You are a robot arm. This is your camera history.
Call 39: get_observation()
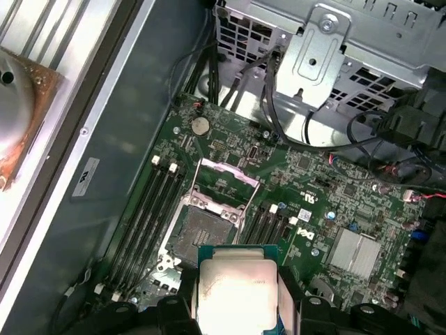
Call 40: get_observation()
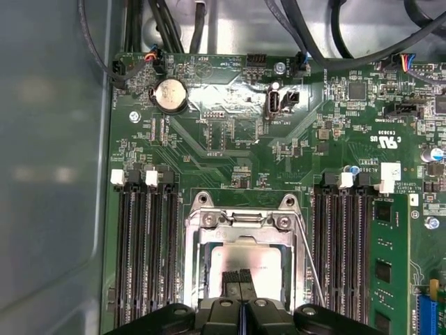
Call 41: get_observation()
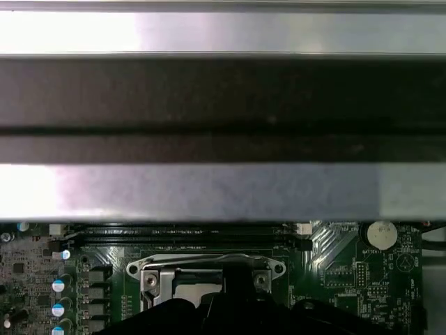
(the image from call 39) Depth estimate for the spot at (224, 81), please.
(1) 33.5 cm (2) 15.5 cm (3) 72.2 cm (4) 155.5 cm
(1)
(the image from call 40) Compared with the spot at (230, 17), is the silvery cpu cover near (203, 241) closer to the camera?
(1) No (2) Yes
(2)
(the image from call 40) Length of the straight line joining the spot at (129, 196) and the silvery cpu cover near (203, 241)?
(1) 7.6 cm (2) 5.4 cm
(2)
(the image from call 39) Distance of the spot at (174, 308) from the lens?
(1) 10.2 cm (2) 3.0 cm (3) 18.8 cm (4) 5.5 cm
(1)
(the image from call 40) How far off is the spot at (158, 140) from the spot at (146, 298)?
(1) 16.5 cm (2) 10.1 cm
(2)
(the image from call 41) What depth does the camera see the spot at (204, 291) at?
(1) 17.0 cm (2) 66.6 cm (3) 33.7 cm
(1)
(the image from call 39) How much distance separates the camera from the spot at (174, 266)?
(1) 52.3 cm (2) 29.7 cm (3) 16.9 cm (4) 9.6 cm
(2)
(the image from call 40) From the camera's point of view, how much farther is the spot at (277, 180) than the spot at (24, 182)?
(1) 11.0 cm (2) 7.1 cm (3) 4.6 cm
(2)
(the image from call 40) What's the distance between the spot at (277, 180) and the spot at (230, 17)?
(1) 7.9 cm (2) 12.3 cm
(2)
